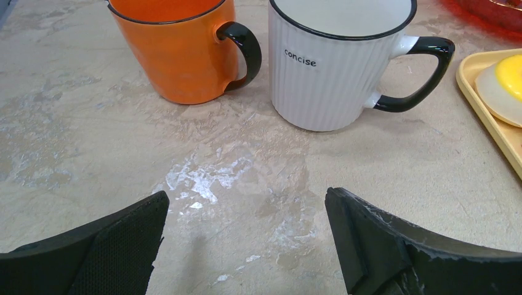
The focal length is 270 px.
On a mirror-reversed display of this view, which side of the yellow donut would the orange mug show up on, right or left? right
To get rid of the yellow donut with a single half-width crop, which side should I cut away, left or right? right
